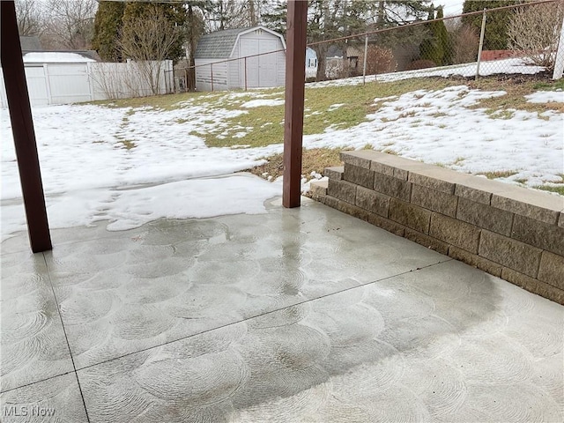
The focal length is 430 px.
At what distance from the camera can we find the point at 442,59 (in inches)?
530

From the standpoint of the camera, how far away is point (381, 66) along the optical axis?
35.0 feet

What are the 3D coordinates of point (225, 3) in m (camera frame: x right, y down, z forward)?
(-2.27, -8.33, 17.17)

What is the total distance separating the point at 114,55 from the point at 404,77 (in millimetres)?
11792

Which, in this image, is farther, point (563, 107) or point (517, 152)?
point (563, 107)

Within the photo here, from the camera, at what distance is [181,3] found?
586 inches

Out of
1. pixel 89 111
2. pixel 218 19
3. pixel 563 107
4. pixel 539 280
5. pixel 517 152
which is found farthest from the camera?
pixel 218 19

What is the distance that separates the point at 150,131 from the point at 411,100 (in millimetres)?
4897

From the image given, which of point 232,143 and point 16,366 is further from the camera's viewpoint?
point 232,143

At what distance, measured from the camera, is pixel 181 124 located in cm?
879

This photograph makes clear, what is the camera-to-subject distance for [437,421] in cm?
133

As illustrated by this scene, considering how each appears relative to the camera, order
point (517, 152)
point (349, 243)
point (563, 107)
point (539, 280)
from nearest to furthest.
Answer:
point (539, 280) → point (349, 243) → point (517, 152) → point (563, 107)

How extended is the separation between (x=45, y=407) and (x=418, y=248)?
2105mm

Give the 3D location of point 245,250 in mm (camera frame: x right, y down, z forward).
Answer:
(-226, 242, 2648)

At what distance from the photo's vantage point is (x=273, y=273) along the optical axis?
234cm

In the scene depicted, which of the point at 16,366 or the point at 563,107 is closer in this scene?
the point at 16,366

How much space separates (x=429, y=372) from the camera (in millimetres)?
1552

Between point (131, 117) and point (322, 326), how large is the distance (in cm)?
953

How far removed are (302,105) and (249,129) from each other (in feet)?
13.8

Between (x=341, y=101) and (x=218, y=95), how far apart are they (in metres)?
4.80

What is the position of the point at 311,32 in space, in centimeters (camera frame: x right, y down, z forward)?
(99, -602, 1441)

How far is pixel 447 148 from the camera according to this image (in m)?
4.43

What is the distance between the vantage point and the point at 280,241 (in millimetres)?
2781
